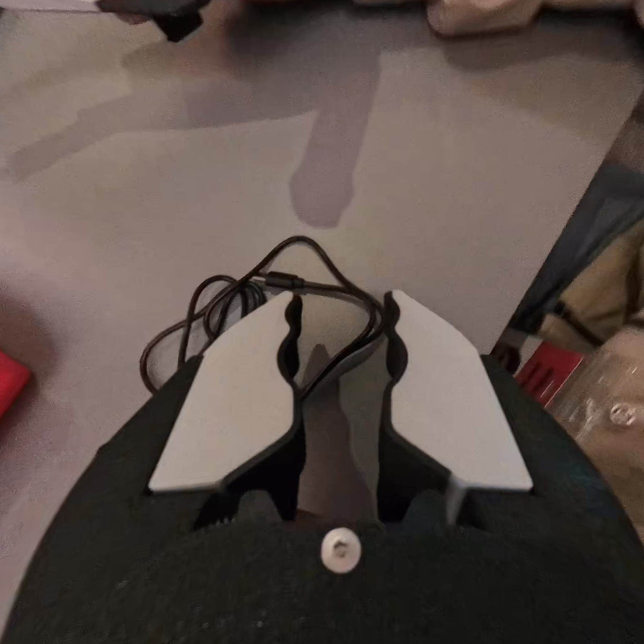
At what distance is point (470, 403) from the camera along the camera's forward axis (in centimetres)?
7.5

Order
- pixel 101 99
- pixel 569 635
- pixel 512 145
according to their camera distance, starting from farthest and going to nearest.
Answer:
1. pixel 101 99
2. pixel 512 145
3. pixel 569 635

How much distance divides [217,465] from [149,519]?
13 mm

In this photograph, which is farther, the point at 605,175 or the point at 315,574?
the point at 605,175

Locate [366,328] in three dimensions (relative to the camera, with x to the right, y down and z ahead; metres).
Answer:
(0.024, 0.004, 0.167)

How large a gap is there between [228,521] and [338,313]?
0.392 feet

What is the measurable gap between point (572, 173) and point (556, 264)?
82 millimetres

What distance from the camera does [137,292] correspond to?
196mm

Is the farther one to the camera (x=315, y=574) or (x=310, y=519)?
(x=310, y=519)

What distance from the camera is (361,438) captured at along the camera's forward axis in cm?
15.9

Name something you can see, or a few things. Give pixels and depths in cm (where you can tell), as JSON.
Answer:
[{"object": "black plug", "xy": [285, 281], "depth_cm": 17.9}, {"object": "grey tabletop", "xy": [166, 182], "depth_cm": 21.2}, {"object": "clear bottle", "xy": [618, 395]}]

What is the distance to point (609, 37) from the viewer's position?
0.619ft

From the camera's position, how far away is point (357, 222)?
0.611 feet

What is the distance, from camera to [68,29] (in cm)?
25.8

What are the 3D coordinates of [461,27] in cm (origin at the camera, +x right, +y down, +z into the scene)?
(8.6, -17.8, 19.4)

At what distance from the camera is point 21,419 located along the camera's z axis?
7.36 inches

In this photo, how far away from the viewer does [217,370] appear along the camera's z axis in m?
0.09
